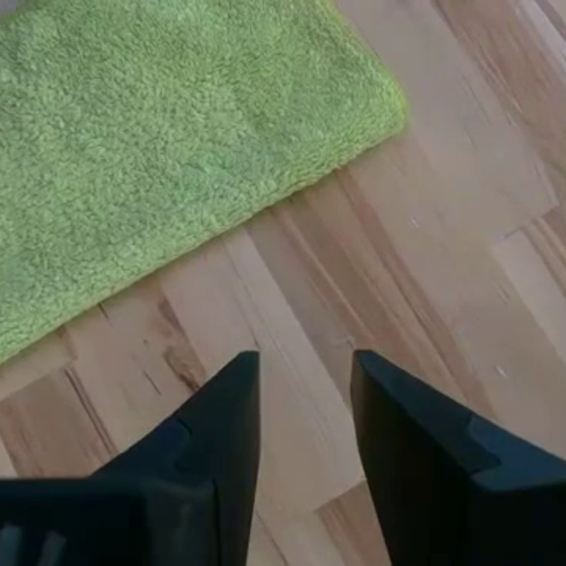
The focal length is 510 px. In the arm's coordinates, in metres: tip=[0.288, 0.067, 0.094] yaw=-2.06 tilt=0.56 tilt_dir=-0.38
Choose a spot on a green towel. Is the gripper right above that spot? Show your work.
Green towel: pixel (123, 120)
Where the gripper would land: (304, 379)
Offset right in the picture ≈ -0.083 m
Offset up in the picture ≈ 0.118 m
Picture right, in the arm's axes = (cos(yaw), sin(yaw)) = (cos(-2.06), sin(-2.06)) = (-0.470, -0.883)
Picture up, in the arm's axes = (-sin(yaw), cos(yaw)) = (0.883, -0.470)
Move = offset right · picture right + offset up · picture up = -0.083 · (-0.470, -0.883) + 0.118 · (0.883, -0.470) = (0.143, 0.018) m
New position = tip + move = (0.288, 0.067) + (0.143, 0.018) = (0.431, 0.085) m
Distance to move = √(0.143² + 0.018²) = 0.144 m
Lined up (within 0.02 m)? 0.144 ≥ 0.02, so no
